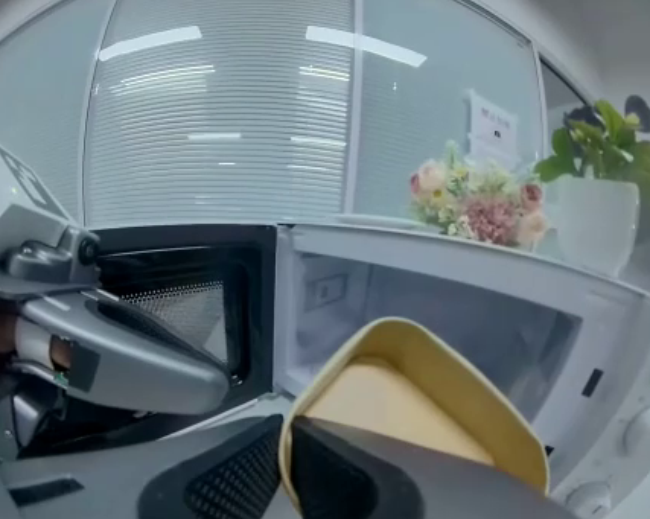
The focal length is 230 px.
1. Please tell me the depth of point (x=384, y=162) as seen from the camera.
Maybe 872 millimeters.
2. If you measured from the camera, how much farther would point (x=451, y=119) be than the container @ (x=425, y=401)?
758 millimeters.
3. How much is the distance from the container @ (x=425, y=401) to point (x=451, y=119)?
Straight line: 1136 millimeters.
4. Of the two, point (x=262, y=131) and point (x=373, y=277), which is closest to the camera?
That's point (x=373, y=277).
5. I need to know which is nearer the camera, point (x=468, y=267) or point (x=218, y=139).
It's point (x=468, y=267).
